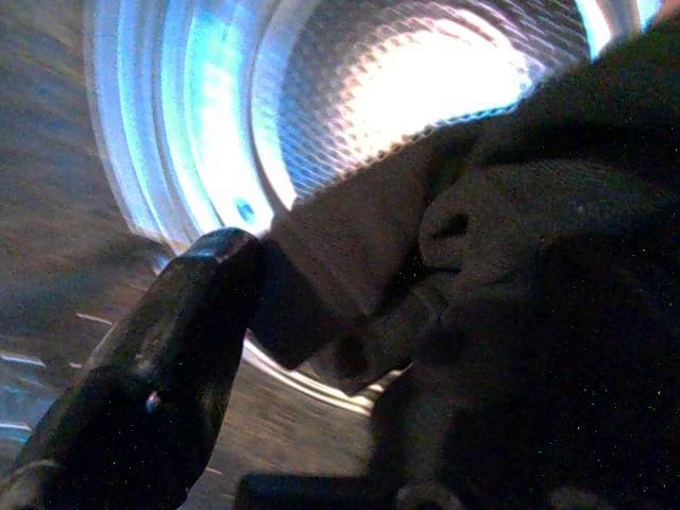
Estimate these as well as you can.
The distance from the surface at (310, 277) to the surface at (633, 215) is 6 cm.
The surface at (142, 33) appears at a camera distance of 39 cm.
Seen from the camera, of the surface at (352, 91) and the surface at (296, 361) the further one is the surface at (352, 91).
Comparing the surface at (633, 215) and the surface at (310, 277), the smaller distance from the camera belongs to the surface at (633, 215).
The distance between the lens and the surface at (404, 342) is 10 cm.
The distance between the lens and the surface at (261, 145) is 46 cm.
